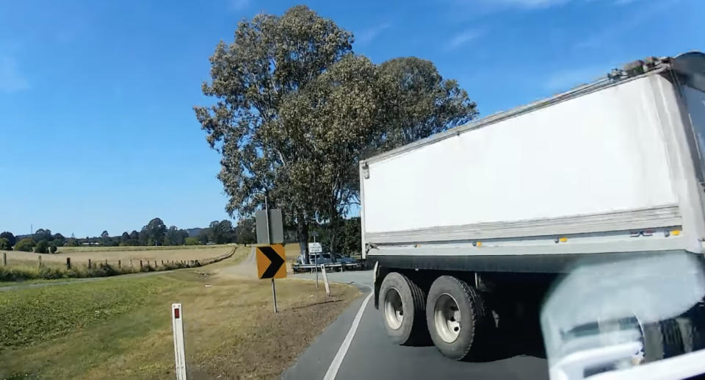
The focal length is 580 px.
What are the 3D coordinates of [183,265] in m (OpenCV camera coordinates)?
(-19.86, 8.91, 68.75)

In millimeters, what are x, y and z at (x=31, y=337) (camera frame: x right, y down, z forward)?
(-9467, 4338, 17234)

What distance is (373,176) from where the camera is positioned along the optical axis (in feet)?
37.6

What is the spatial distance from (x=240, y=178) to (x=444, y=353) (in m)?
33.4

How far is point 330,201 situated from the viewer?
3719 centimetres

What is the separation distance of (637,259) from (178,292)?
29845 millimetres

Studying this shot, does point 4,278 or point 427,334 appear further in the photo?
point 4,278

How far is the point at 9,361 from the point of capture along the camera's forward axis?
548 inches

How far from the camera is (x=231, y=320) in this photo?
17406 millimetres

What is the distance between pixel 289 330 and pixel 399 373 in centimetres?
569

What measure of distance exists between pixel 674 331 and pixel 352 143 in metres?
29.6

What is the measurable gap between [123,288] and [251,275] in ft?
47.8

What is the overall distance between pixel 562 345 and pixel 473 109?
138 ft

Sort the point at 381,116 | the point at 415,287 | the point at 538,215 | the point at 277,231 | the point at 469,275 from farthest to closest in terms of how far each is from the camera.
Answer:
the point at 381,116, the point at 277,231, the point at 415,287, the point at 469,275, the point at 538,215

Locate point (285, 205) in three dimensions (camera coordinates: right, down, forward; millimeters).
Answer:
(-4369, 1003, 37938)

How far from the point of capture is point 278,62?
4016cm

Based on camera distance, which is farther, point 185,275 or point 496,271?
point 185,275

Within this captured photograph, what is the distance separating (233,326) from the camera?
1558 cm

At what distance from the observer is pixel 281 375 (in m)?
8.38

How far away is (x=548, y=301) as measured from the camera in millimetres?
7059

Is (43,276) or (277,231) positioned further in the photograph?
(43,276)

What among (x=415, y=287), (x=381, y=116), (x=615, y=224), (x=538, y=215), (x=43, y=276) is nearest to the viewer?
(x=615, y=224)

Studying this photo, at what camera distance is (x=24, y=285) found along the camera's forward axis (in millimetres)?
35375
